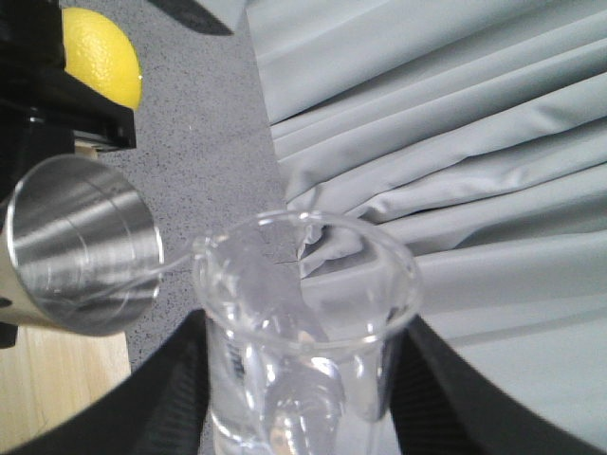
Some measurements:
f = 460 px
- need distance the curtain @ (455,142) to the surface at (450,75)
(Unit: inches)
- Just about 3.4 inches.
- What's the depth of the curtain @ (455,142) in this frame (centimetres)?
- Roughly 55.4 centimetres from the viewpoint.
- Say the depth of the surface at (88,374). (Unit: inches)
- Maybe 11.7 inches.
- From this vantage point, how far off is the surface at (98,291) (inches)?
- Depth: 5.1 inches.
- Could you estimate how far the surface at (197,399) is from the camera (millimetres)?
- About 95 millimetres from the camera.
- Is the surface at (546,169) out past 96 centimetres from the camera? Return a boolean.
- false
